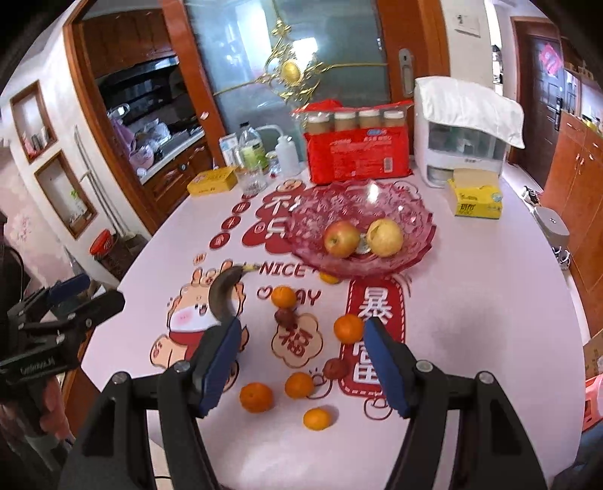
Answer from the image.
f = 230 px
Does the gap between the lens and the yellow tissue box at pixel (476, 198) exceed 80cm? No
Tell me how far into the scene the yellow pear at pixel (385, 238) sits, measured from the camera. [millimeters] 361mm
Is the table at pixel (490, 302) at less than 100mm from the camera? No
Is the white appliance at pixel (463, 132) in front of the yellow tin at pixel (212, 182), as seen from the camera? Yes
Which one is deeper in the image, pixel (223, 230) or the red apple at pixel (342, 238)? Pixel (223, 230)
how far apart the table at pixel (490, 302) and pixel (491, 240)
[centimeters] 16.4cm
